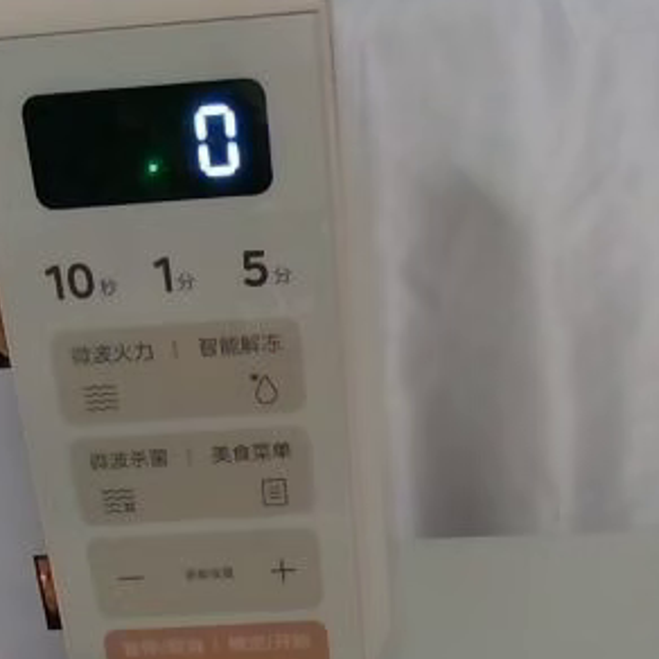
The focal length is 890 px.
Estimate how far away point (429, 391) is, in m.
0.559
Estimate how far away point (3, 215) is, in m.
0.199
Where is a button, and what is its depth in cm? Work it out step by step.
Position in the image: (199, 572)
Edges: (94, 578), (320, 568)
Size in the image = √((320 − 94)² + (578 − 568)²) = 226 px
True size ≈ 5.8 cm
Distance from the camera = focal length × true size ÷ size in the image = 890 × 5.8 ÷ 226 = 22.8 cm
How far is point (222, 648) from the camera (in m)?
0.235
